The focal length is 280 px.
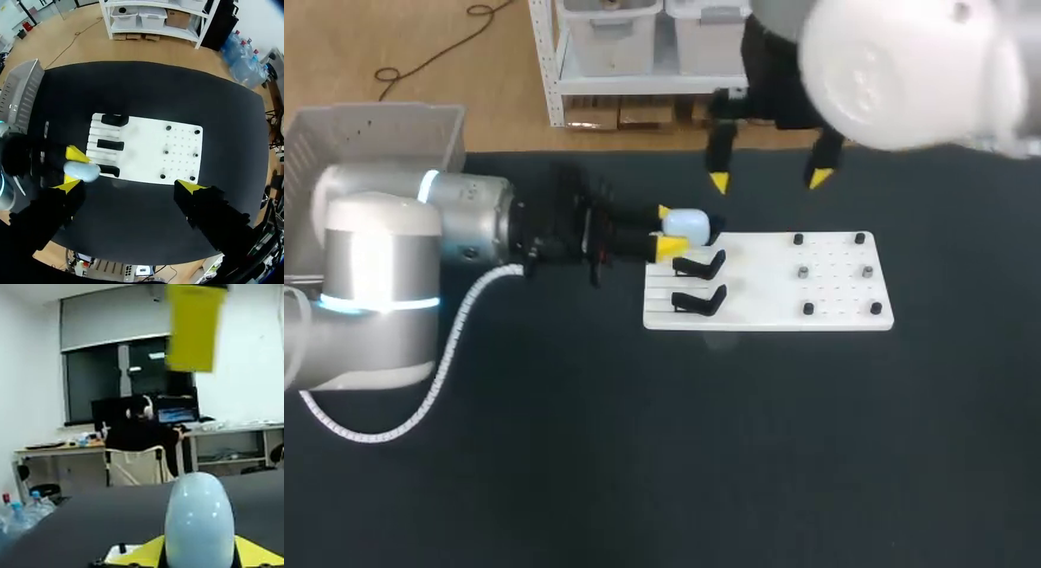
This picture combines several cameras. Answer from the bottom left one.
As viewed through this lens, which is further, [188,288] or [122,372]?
[122,372]

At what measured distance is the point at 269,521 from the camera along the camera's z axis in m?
0.379

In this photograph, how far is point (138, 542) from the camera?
0.388 m

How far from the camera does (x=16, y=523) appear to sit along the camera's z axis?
5.055 ft

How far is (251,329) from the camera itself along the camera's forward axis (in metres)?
2.587

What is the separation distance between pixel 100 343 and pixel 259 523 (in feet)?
9.720

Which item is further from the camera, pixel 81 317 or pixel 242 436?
pixel 81 317

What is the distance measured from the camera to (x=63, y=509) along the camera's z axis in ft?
1.949

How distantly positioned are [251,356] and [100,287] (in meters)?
1.874

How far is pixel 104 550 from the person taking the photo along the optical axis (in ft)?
1.224

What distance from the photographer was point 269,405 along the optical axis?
8.337ft

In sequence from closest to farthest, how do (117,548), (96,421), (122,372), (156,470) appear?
1. (117,548)
2. (156,470)
3. (96,421)
4. (122,372)

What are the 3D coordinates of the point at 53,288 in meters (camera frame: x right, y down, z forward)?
(-1.078, -1.540, 2.781)

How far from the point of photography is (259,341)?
2567 millimetres

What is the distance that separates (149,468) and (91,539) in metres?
1.378

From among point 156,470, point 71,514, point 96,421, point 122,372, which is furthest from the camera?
point 122,372

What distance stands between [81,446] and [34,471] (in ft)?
2.905

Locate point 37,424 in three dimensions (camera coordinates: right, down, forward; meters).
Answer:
(-1.216, -0.029, 3.046)

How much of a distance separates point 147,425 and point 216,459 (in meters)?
0.902

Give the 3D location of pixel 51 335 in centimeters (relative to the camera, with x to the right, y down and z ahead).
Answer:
(-114.8, -109.4, 318.4)

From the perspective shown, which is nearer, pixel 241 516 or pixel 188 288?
pixel 188 288

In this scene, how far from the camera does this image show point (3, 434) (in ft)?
8.038

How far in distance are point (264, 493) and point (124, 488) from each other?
0.371 metres
